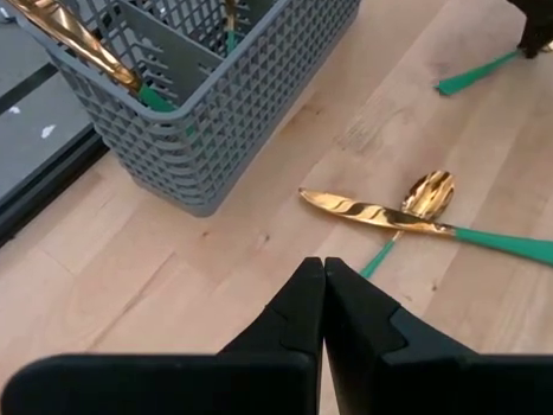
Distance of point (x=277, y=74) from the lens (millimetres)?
307 millimetres
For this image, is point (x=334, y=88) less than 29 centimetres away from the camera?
no
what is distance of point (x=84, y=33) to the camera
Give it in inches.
8.6 inches
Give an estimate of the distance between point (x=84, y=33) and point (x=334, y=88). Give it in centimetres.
24.2 centimetres
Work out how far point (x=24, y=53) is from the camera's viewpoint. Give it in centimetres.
155.2 centimetres
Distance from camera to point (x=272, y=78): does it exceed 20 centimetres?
yes
